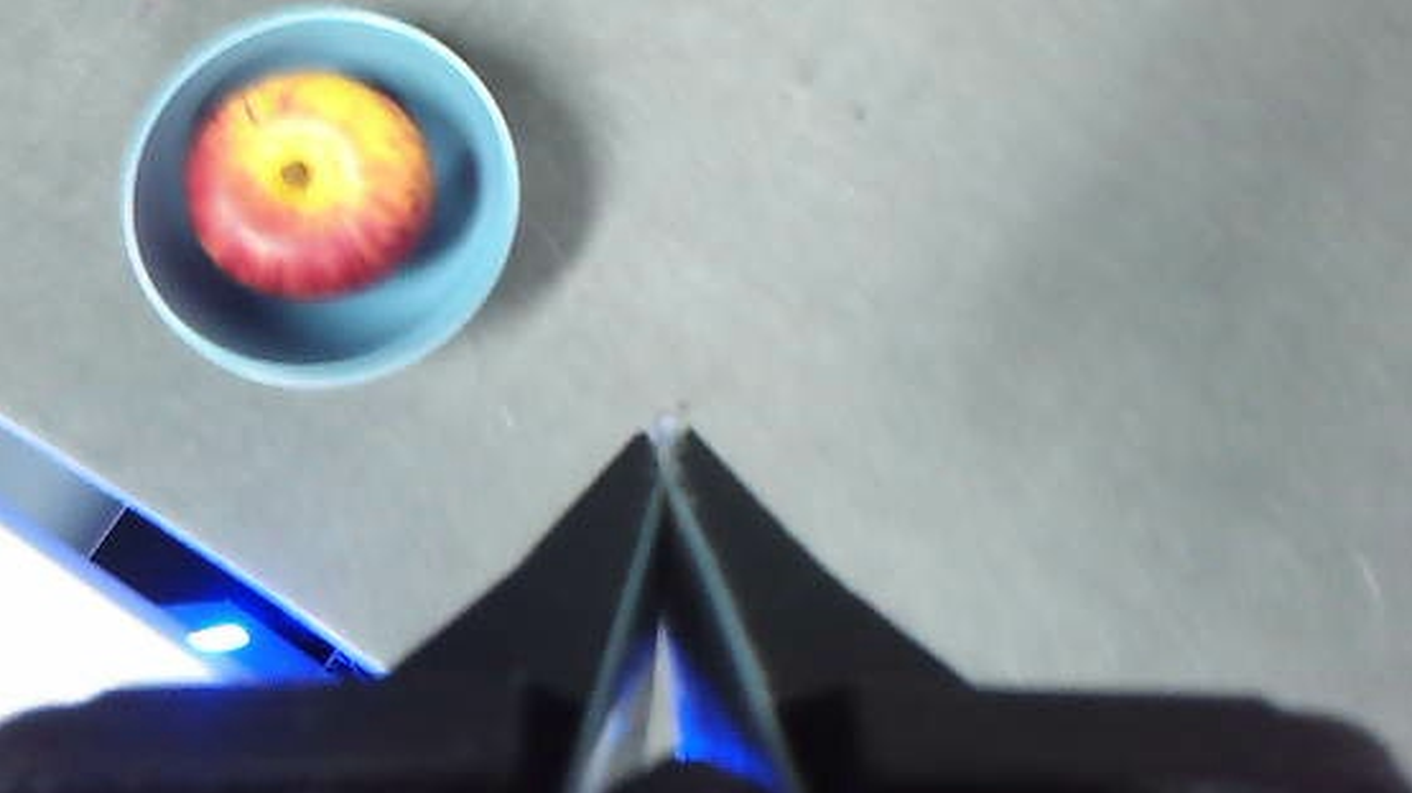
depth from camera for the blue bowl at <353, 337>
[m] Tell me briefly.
In camera coordinates, the blue bowl at <353, 337> has a depth of 0.389 m.
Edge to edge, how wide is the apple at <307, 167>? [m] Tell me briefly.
For the apple at <307, 167>, the width is 0.072 m.
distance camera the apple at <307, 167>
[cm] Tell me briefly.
In camera coordinates, the apple at <307, 167> has a depth of 35.1 cm.
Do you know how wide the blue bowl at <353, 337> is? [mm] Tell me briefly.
A gripper closing on the blue bowl at <353, 337> needs an opening of about 120 mm.
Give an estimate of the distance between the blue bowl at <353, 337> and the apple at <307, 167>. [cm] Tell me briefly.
Going straight from the blue bowl at <353, 337> to the apple at <307, 167> covers 6.7 cm.
